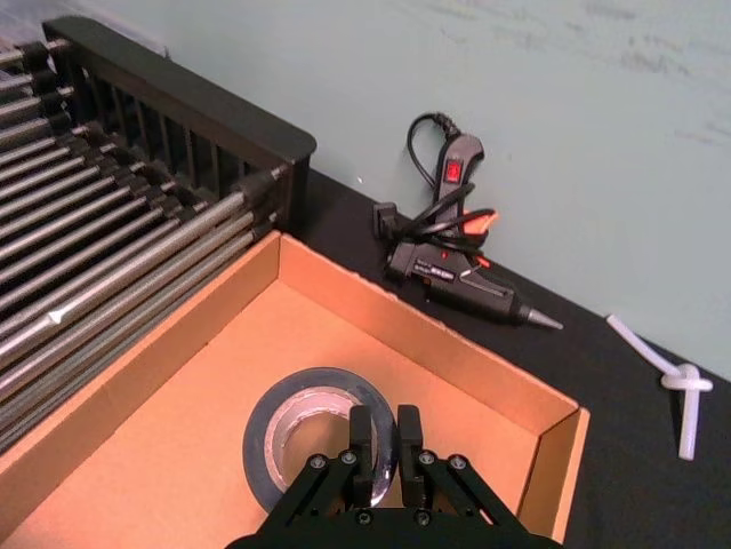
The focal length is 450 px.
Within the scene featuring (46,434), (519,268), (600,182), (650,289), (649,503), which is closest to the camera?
(46,434)

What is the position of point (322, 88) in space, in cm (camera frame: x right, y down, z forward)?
(-3.5, -14.7, 34.1)

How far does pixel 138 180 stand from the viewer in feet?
1.052

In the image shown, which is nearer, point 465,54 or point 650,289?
point 465,54

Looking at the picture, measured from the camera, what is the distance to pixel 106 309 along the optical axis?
0.187 metres

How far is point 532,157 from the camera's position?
288 millimetres

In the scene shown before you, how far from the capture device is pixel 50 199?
0.990 feet

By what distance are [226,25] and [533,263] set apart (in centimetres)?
30.4

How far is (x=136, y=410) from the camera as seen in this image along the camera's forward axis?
0.226 m

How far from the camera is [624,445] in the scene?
0.267m

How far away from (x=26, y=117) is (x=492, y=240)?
1.136ft

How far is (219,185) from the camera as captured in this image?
30.0cm

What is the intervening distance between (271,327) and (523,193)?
19.0cm

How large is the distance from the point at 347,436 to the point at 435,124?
21.1cm

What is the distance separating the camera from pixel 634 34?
8.85 inches

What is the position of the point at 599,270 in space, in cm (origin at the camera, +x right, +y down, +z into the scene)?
(16.1, -0.7, 31.2)

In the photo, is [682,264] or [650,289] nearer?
[682,264]

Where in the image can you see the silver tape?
[307,430]
